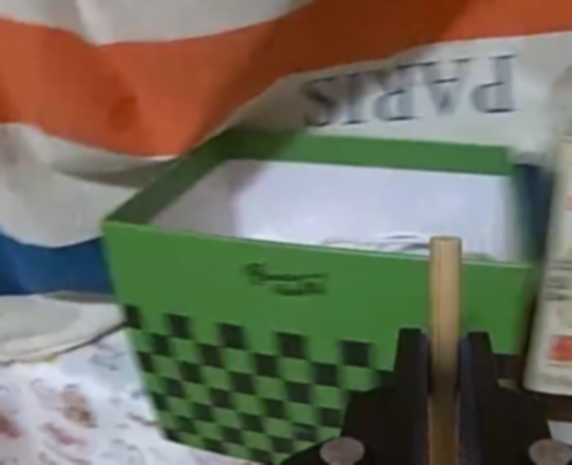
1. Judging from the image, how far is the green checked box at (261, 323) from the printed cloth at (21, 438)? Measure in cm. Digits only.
31.8
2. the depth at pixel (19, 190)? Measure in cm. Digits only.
29.7
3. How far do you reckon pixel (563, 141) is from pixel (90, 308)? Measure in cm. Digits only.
31.5
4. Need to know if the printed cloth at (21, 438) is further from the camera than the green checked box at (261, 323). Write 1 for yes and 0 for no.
1
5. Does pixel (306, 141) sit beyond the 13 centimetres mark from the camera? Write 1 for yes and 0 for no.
1
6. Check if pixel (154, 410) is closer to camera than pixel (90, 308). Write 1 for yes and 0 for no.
1
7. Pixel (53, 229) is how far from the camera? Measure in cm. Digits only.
31.1
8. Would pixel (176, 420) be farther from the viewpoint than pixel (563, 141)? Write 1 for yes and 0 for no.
1
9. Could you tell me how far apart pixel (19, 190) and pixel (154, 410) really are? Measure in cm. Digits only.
14.6
